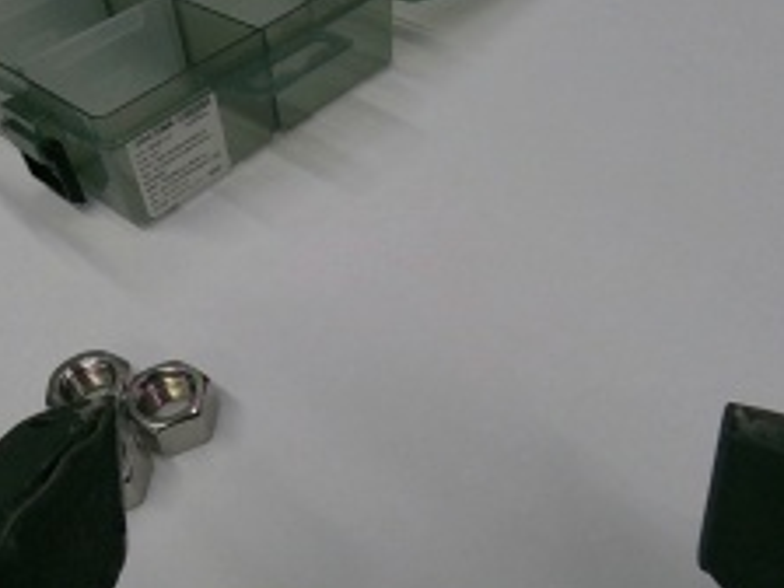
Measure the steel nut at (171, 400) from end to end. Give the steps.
True size ~ 2.3 cm
Endpoints: (157, 365), (190, 446)
Size in the image = sqrt((190 - 157)**2 + (446 - 365)**2) = 87 px
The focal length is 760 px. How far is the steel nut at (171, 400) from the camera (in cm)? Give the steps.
Distance from the camera = focal length * true size / size in the image = 760 * 2.3 / 87 = 20.1 cm
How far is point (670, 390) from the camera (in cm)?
19.1
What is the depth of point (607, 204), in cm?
23.6
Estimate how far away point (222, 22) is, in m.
0.254
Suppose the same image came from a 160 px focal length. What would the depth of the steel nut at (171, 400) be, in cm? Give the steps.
Distance from the camera = focal length * true size / size in the image = 160 * 2.3 / 87 = 4.2 cm
